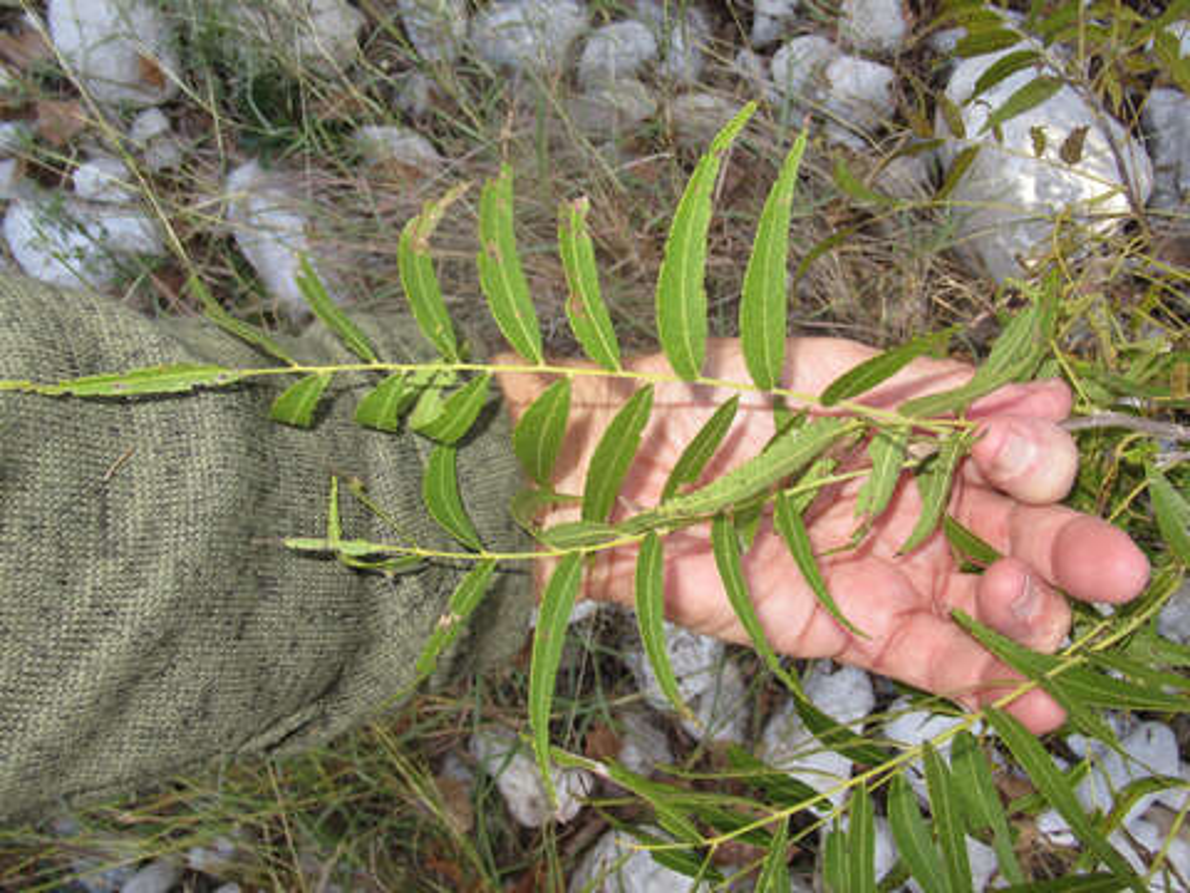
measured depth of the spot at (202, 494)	0.391m
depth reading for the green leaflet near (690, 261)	0.328m
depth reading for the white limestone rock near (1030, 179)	0.555m
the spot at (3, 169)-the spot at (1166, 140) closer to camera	The spot at (1166, 140)
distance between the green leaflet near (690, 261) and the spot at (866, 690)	0.314m
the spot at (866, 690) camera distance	0.583m
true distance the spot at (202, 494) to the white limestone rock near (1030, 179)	0.366m
